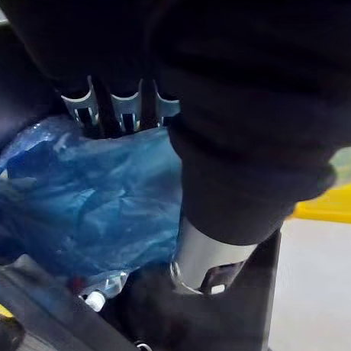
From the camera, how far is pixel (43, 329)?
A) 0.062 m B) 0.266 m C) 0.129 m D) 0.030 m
C) 0.129 m
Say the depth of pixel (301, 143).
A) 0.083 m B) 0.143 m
A) 0.083 m
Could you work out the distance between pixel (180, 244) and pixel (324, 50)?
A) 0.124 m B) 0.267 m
A) 0.124 m
